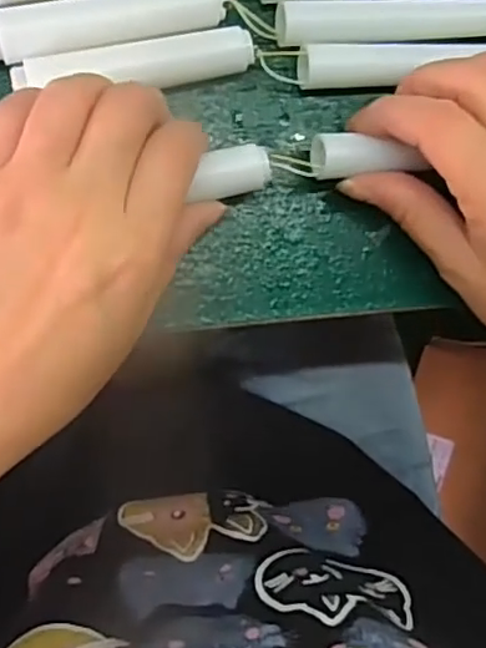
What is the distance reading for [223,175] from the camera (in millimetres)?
249

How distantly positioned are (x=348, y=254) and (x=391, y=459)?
9.11 inches

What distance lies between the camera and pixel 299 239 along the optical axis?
0.923ft

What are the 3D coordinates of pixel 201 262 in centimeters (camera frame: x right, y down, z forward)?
(-1.7, -2.5, 27.5)

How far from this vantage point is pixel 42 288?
8.28 inches

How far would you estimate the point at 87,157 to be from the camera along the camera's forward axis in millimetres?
211

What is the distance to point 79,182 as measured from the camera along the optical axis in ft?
0.687

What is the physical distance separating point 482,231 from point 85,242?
0.435 ft

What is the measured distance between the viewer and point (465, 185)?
0.239 m

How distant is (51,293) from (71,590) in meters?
0.206

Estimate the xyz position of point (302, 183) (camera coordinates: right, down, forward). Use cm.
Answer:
(2.3, -5.6, 27.9)

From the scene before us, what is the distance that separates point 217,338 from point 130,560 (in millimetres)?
173

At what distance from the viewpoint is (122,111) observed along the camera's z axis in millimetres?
219

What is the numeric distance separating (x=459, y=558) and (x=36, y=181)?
1.019 ft

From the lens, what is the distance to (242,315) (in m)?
0.279

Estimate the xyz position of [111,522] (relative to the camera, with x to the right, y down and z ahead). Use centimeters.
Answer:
(-7.6, 11.3, 41.6)

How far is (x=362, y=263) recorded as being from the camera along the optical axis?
11.30 inches
